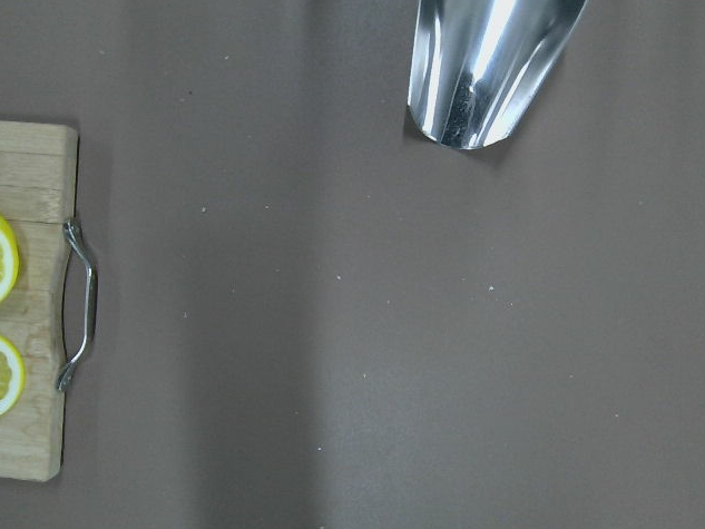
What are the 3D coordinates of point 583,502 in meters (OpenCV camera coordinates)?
(0.158, 0.163, 0.352)

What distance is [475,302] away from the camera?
349mm

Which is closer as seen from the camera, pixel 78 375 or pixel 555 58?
pixel 555 58

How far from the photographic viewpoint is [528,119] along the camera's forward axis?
1.125 feet

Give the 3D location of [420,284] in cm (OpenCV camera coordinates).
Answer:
(4.6, 1.4, 35.0)

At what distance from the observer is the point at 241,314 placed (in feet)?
1.16

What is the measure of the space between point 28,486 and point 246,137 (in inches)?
11.43

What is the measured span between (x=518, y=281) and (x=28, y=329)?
329 mm

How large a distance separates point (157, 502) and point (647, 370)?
0.35m

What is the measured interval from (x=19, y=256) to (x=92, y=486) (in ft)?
0.55

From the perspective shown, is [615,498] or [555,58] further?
[615,498]

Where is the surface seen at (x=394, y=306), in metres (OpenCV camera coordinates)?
(0.029, 0.029, 0.351)

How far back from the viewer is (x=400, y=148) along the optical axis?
0.35m

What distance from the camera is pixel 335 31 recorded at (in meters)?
0.34

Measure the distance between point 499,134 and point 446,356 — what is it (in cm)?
15.2

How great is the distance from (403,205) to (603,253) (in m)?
0.14

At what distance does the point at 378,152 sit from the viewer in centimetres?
34.7

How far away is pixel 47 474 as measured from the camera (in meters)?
0.35

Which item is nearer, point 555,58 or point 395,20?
point 555,58

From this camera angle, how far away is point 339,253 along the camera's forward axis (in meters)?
0.35

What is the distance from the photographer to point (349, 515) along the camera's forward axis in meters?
0.36
